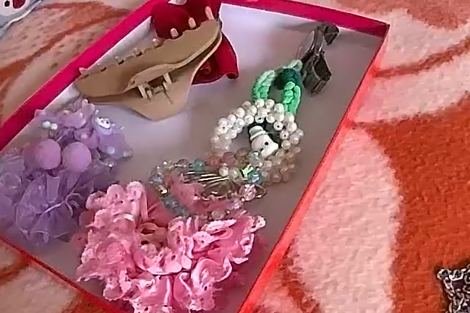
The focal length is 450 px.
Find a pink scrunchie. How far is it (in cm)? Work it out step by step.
Pixel: (168, 265)
Edges: (84, 236), (230, 276)
Apparent size = sqrt((230 - 84)^2 + (276 - 236)^2) = 151 px
True size ≈ 7.0 cm
Distance = focal length * true size / apparent size = 450 * 7.0 / 151 = 20.9 cm
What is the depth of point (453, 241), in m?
0.229
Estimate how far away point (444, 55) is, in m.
0.309
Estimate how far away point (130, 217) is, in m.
0.220
